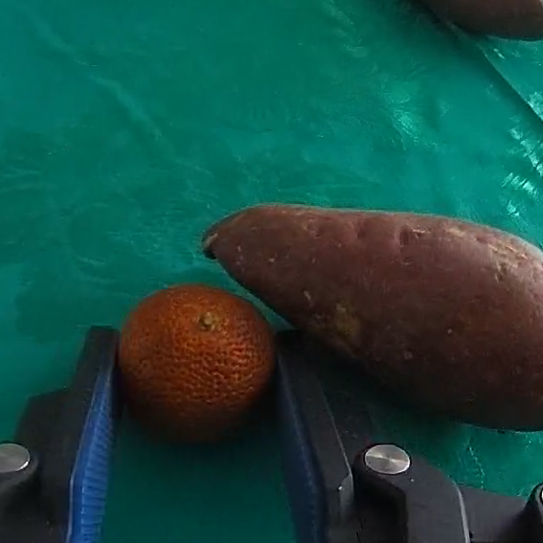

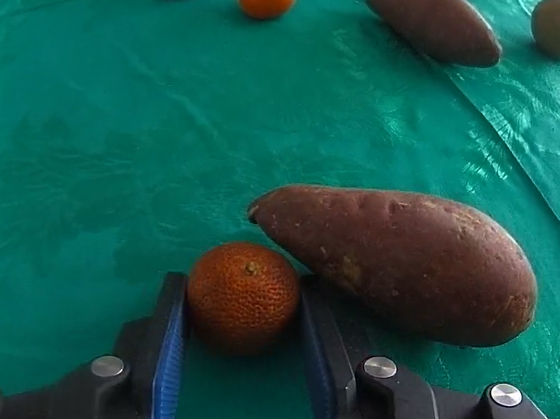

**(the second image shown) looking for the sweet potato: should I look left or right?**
right

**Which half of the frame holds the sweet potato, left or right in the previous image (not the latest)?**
right

